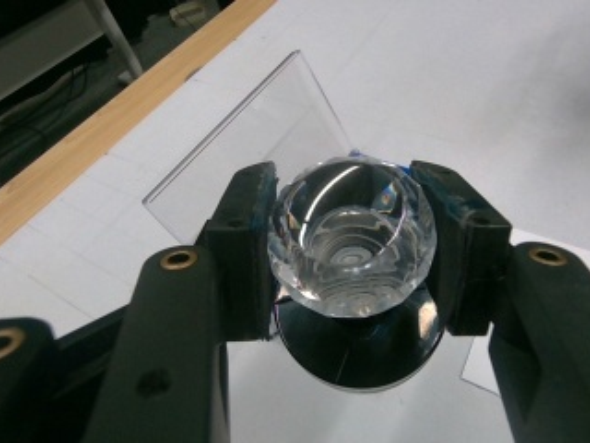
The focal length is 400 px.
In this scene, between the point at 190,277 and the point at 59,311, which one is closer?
the point at 190,277

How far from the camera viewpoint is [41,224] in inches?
13.38

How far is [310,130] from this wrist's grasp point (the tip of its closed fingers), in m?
0.173

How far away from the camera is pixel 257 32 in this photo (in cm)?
46.6

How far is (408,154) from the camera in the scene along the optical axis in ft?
1.002

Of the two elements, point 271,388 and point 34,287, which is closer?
point 271,388

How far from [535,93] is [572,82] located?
1.33 inches

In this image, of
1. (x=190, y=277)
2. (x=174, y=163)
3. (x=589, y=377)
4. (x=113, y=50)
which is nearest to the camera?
(x=589, y=377)

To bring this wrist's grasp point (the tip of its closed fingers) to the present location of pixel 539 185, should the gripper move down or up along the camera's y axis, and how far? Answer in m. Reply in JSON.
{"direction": "up", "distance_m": 0.020}

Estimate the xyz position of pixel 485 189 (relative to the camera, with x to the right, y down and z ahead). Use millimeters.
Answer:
(134, -23, 271)

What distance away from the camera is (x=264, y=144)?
244 mm

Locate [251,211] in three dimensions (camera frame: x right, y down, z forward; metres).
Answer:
(-0.009, -0.002, 0.085)

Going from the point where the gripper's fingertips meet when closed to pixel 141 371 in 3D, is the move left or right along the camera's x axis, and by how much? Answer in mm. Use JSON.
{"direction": "left", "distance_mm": 33}

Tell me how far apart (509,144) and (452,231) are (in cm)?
25.2

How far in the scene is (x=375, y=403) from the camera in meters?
0.204

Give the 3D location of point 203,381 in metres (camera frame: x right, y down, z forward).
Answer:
(-0.012, 0.021, 0.053)

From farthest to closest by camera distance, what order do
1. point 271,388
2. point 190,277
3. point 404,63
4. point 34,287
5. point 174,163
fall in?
point 404,63
point 174,163
point 34,287
point 271,388
point 190,277

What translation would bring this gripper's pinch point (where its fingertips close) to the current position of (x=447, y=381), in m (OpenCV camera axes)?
(0.067, 0.088, 0.096)

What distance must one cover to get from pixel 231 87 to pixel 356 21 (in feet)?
0.534

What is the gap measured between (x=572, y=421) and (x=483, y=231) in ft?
0.116

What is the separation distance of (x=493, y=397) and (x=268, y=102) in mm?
202

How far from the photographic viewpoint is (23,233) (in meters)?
0.338

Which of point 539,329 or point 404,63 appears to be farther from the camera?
point 404,63

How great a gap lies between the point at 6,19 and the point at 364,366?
1758 mm

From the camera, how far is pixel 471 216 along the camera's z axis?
79mm

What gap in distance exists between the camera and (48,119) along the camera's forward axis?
1.702 m

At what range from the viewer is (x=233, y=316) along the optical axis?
86 millimetres
